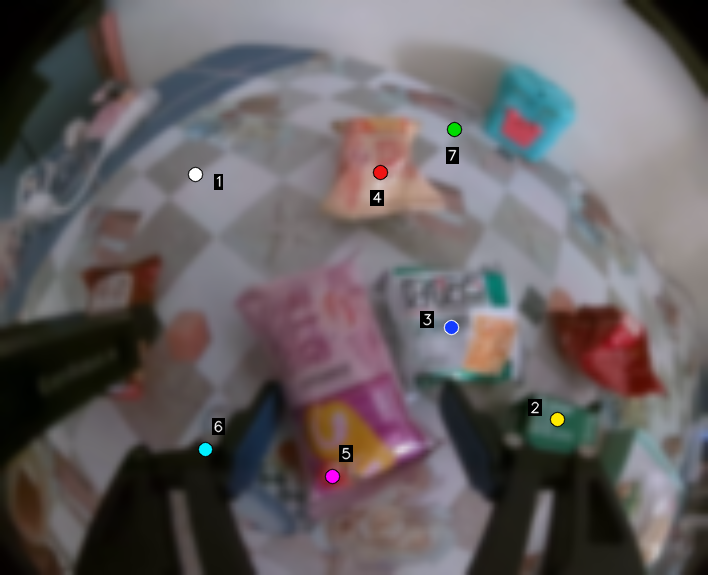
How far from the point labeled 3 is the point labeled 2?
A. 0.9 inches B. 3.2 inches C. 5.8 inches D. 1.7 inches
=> B. 3.2 inches
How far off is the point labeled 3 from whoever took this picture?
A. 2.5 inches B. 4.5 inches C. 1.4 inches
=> B. 4.5 inches
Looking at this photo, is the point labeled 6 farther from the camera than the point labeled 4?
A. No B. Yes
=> A. No
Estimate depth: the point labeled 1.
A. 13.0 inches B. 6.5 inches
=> B. 6.5 inches
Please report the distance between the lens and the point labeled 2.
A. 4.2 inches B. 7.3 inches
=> A. 4.2 inches
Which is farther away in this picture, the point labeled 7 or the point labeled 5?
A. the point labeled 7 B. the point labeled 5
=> A. the point labeled 7
